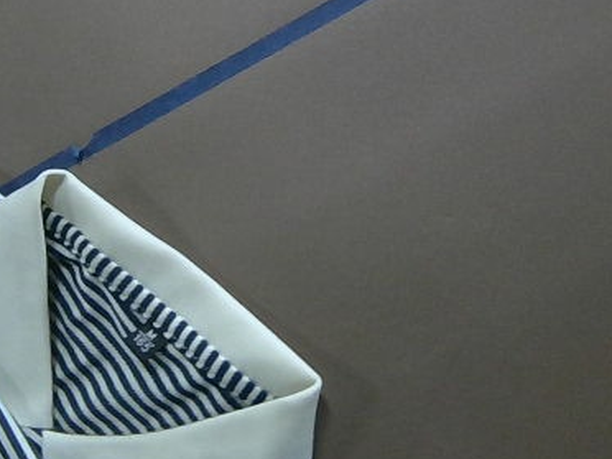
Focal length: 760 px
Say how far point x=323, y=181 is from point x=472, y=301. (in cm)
8.3
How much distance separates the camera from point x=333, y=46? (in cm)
35.2
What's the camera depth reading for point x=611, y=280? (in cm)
32.0
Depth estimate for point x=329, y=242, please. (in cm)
34.1
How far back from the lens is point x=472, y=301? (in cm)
32.8
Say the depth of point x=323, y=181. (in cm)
34.4
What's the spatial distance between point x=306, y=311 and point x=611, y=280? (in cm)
12.7
